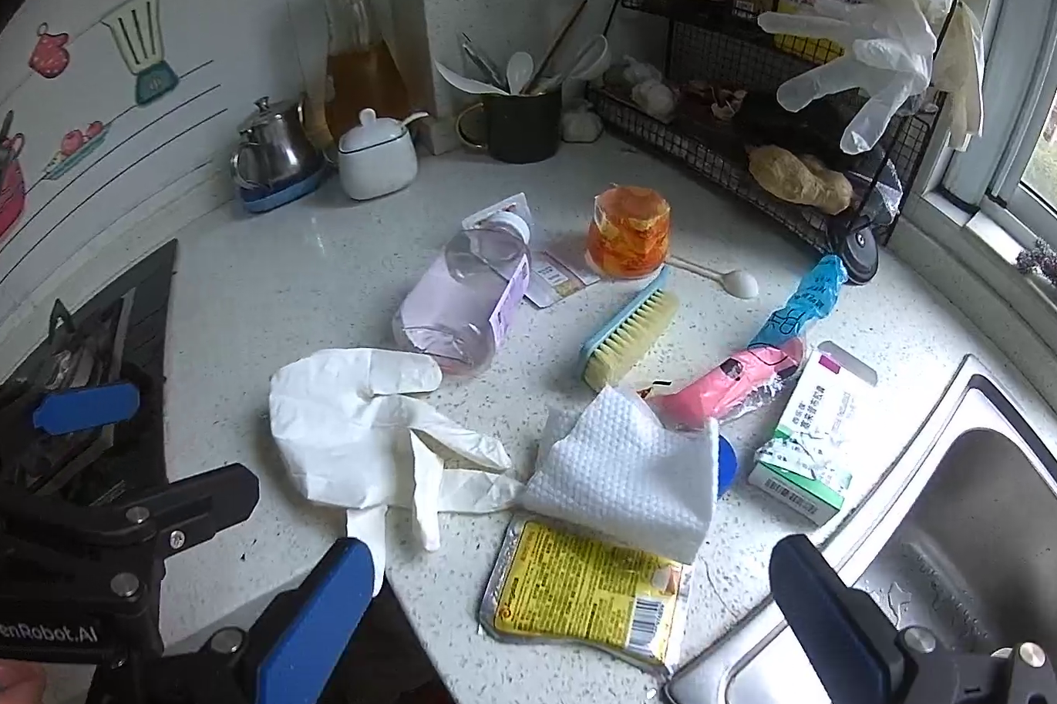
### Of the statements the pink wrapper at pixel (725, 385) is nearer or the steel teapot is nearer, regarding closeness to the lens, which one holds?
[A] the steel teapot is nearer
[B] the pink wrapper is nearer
[B]

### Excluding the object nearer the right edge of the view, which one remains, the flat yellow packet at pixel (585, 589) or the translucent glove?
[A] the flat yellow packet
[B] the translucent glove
[A]

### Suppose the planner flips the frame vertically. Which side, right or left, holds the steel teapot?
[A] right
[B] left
[B]

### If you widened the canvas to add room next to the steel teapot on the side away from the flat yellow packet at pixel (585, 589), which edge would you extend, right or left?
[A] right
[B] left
[B]

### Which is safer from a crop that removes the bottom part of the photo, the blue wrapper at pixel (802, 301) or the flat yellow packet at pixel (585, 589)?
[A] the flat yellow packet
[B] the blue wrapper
[B]

